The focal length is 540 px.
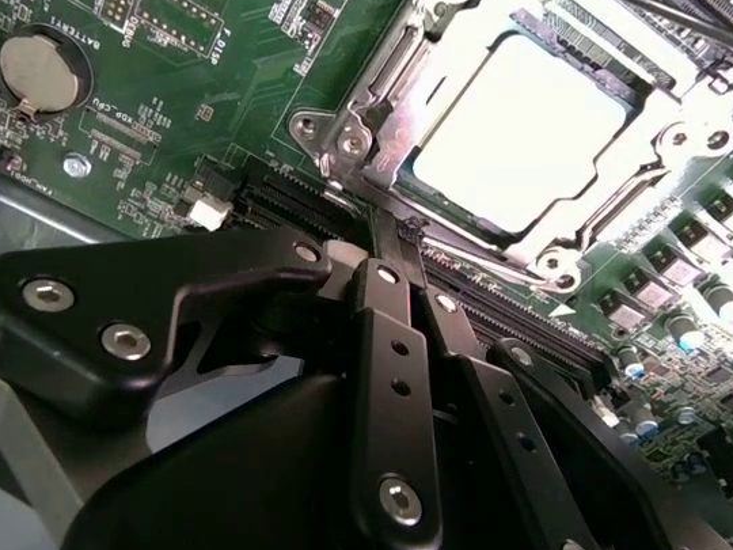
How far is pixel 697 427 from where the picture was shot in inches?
8.37

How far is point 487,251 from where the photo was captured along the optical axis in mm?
165

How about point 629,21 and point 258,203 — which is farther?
point 258,203

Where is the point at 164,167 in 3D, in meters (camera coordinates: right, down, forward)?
(-0.059, -0.031, 0.154)

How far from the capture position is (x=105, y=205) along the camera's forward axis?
0.531 ft

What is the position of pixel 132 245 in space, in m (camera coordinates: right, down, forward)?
(-0.038, -0.005, 0.086)

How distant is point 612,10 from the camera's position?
0.126 m

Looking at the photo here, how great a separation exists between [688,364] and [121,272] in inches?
7.55

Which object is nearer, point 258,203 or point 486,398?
point 486,398

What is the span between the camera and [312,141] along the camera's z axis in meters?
0.147

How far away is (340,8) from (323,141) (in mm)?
33

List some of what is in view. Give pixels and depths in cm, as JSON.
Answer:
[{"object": "green board", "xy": [183, 112], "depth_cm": 14.4}]

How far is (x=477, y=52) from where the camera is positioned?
12.7cm

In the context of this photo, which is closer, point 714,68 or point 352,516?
point 352,516

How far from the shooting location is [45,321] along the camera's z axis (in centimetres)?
6.5

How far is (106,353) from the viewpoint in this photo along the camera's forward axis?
66 mm

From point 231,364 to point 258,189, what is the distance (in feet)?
0.194

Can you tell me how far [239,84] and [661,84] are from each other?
105mm
